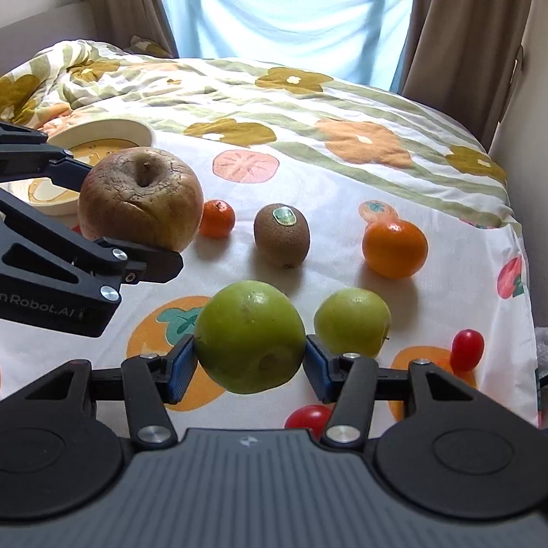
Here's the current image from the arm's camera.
Would the lens need a longer focus distance for the small tangerine near (x=216, y=218) than for the green apple?
yes
If you ran a tape measure from the lens to each object, which of the small tangerine near (x=216, y=218) or the green apple would give the larger reading?
the small tangerine
If a loop walks image rows from top to bottom, which of the kiwi or the cherry tomato near (x=467, y=349) does it hit first?
the kiwi
In image terms, which way, left or right, should the gripper shift to go from the cherry tomato near (x=467, y=349) over to the green apple?
left
Suppose the small tangerine near (x=216, y=218) leans over sideways onto the cherry tomato near (x=467, y=349). Which side of the small tangerine near (x=216, y=218) should be propped, left or right, camera's view?
right
